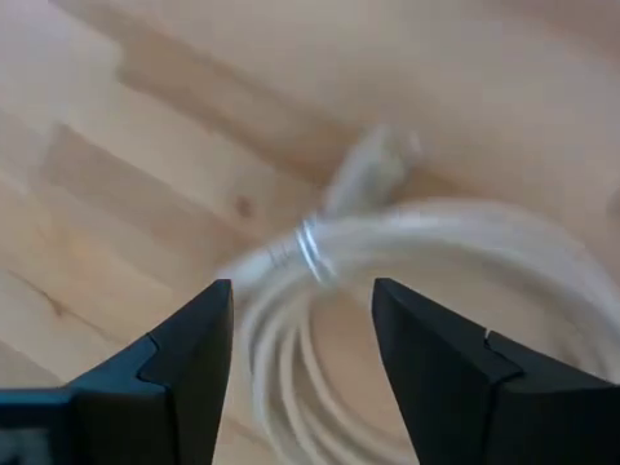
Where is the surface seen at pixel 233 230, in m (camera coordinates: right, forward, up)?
(-0.033, 0.178, 0.001)

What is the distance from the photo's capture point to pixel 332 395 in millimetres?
192

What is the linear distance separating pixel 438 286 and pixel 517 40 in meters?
0.089

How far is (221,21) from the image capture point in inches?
6.07

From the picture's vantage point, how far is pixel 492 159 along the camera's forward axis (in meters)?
0.154

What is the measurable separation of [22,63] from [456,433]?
0.687ft

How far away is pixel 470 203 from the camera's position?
160 mm

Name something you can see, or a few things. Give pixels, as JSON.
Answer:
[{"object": "beige HDMI cable", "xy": [482, 227]}]

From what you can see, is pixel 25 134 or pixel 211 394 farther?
pixel 25 134

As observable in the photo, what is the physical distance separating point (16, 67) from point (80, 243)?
0.083m

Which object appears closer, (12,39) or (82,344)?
(12,39)

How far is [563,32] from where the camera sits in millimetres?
139

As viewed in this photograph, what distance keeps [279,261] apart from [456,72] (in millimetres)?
91

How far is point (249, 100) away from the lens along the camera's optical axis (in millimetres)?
161

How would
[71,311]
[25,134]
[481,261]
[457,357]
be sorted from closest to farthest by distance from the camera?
[457,357] → [481,261] → [25,134] → [71,311]

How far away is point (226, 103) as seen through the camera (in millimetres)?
163

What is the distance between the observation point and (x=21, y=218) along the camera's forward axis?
0.196m

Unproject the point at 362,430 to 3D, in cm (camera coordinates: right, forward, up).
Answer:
(2.3, 19.2, -8.9)
